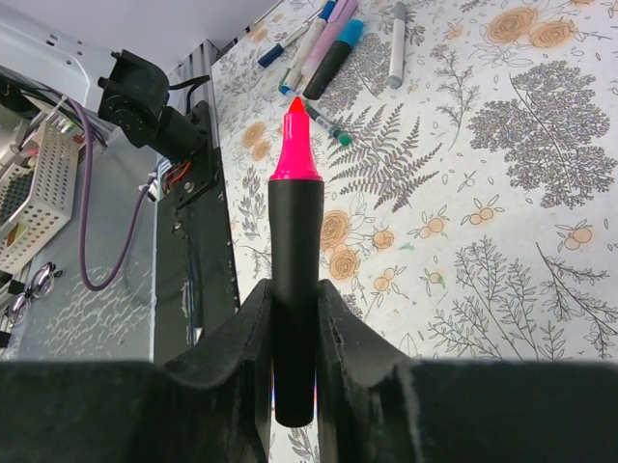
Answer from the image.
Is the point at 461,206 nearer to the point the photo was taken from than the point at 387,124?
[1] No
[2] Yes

2

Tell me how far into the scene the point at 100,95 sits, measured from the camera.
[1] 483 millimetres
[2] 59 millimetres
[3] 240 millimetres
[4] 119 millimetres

1

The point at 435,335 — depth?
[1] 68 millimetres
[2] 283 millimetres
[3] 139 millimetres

2

